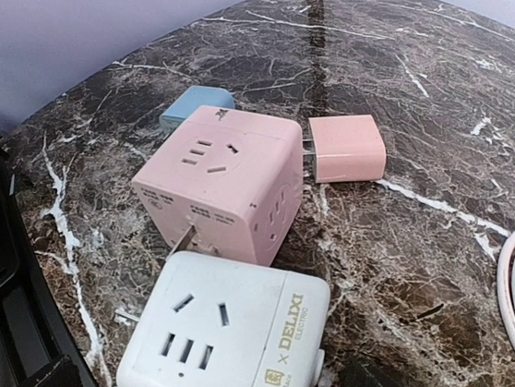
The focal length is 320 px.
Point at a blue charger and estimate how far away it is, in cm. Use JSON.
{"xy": [197, 96], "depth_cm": 22.8}
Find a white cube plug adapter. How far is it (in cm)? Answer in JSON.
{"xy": [224, 356], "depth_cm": 8.4}
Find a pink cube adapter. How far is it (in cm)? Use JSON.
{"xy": [350, 148], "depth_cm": 16.4}
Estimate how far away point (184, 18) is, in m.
0.448
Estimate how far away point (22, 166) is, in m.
0.284
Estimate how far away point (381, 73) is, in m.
0.249
